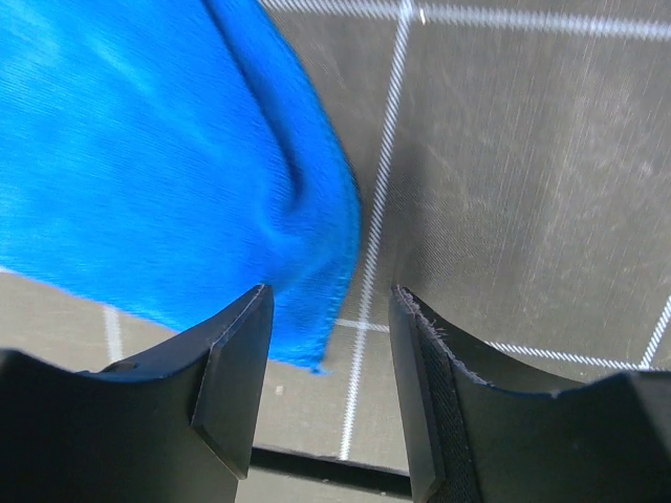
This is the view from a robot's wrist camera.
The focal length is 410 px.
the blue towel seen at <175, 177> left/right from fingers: left by 0.056 m
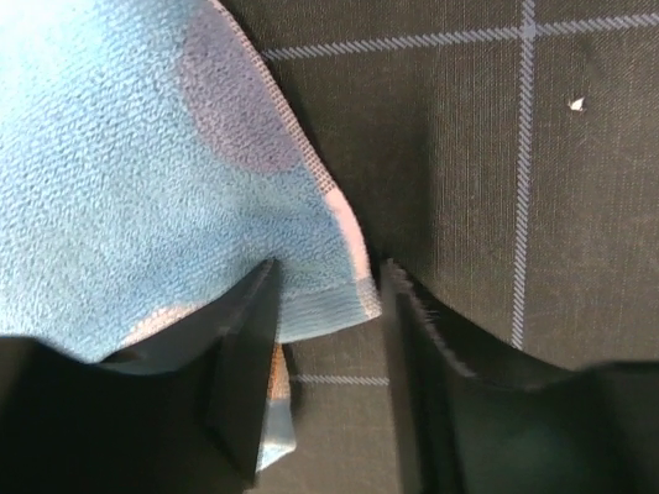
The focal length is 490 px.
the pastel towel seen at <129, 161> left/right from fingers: left by 0.051 m
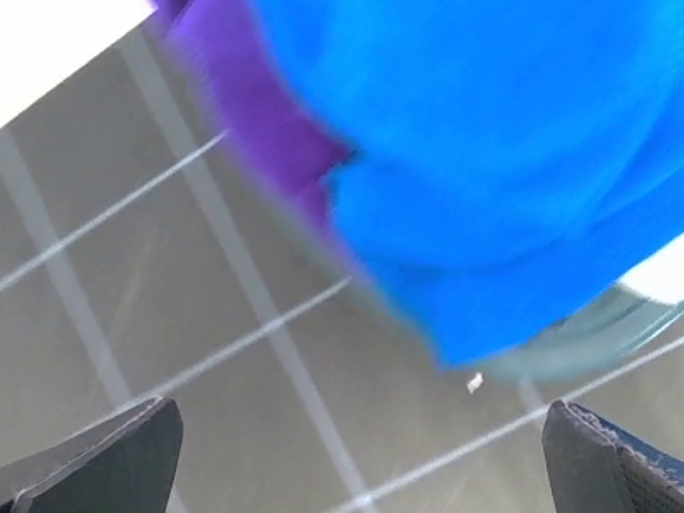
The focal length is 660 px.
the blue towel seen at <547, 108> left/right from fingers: right by 0.060 m
